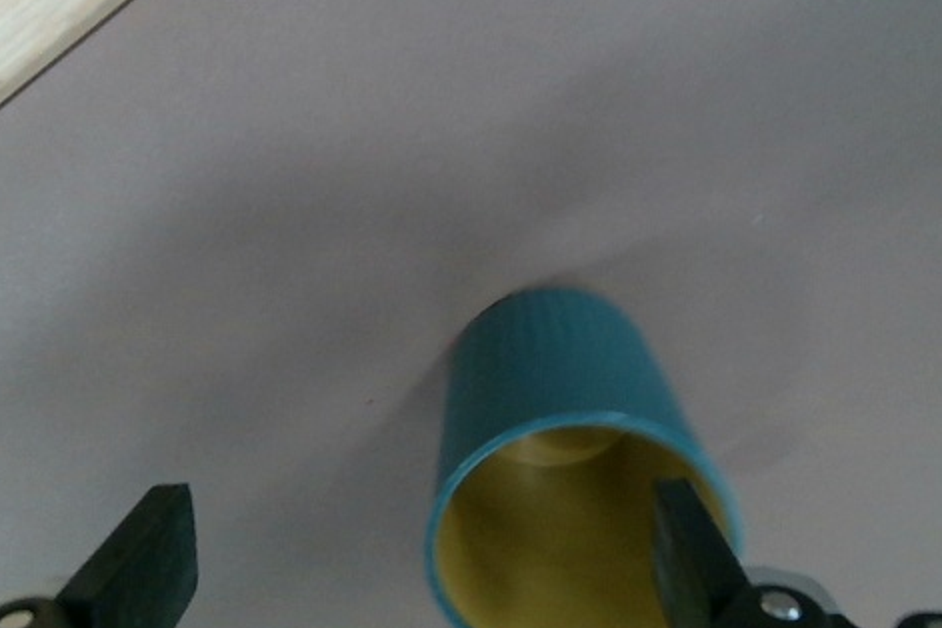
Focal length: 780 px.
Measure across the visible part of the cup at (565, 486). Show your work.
Real size: about 7.6 cm
Opposite edges: (427, 565), (682, 420)
Apparent size = sqrt((682 - 427)^2 + (565 - 420)^2) = 293 px
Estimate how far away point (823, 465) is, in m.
0.294
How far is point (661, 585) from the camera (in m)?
0.141
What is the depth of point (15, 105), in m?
0.261
